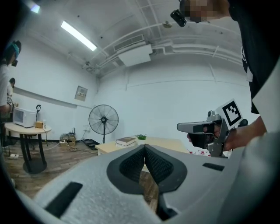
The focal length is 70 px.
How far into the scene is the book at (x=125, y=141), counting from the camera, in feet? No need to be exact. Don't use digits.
Two feet.
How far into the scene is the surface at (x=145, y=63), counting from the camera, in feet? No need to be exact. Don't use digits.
Six feet.
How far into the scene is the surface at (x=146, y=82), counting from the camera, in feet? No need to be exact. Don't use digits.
Six feet.
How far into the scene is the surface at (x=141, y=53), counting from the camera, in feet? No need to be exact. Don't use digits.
Five feet.
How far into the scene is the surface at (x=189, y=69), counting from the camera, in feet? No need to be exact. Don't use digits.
Five feet.
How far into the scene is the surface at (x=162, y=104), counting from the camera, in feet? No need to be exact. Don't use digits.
Five feet.
